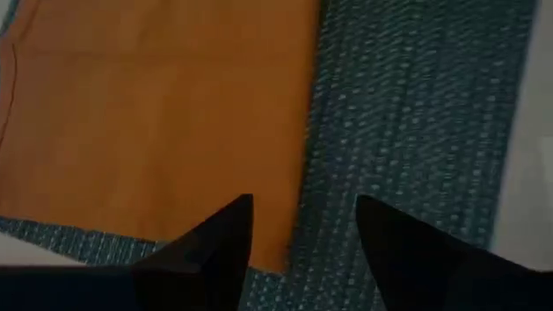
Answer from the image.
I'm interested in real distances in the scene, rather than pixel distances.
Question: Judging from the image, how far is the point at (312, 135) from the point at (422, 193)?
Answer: 6.7 cm

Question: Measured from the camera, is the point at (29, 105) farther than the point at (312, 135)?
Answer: yep

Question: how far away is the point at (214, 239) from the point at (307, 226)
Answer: 9.6 cm

